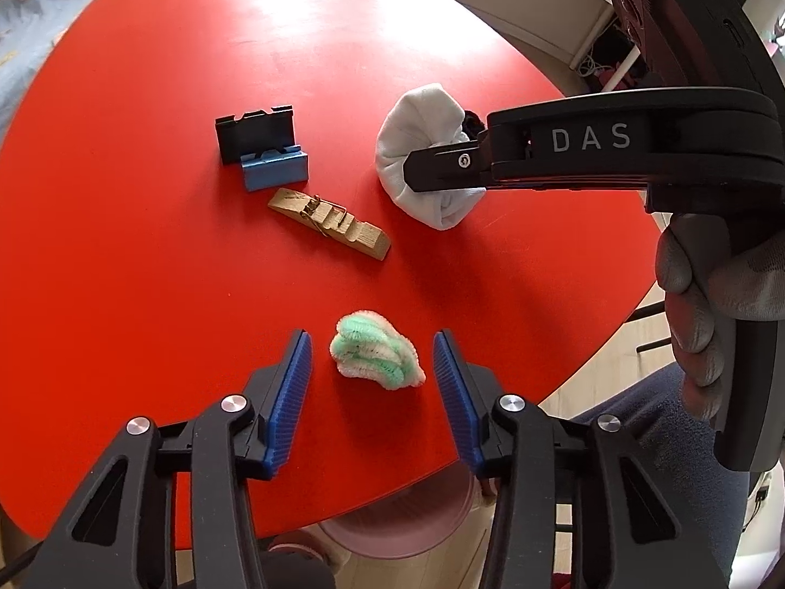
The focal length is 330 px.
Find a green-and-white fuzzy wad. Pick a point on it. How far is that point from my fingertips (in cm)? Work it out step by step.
Where the fingertips would meet: at (372, 345), depth: about 13.1 cm
Green-and-white fuzzy wad: at (375, 352), depth: about 11.2 cm
Forward = object depth - fingertip depth = 11.2 - 13.1 = -1.9 cm
Right of the fingertips: about 0.1 cm
Down from the fingertips: about -0.2 cm
Straight-line distance = sqrt(forward^2 + right^2 + down^2) = sqrt((-1.9)^2 + 0.1^2 + (-0.2)^2) = 1.9 cm
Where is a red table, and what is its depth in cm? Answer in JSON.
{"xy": [151, 271], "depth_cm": 12.5}
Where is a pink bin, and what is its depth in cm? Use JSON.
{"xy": [396, 532], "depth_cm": 34.5}
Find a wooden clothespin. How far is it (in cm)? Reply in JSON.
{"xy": [327, 223], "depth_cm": 14.7}
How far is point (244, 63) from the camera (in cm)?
20.1
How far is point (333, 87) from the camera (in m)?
0.203
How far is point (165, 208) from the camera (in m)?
0.140
